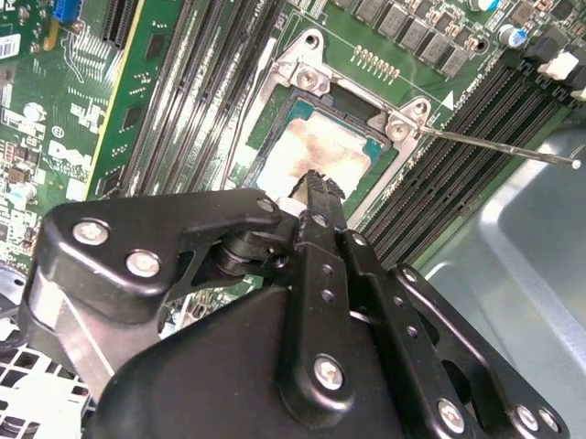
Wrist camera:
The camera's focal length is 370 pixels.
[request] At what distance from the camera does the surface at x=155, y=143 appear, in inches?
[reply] 6.5
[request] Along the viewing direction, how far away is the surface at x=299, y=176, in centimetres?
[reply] 17.0
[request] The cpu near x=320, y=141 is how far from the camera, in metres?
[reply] 0.161
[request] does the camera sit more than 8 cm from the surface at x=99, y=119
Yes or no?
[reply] yes
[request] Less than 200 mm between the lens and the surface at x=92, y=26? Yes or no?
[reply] yes
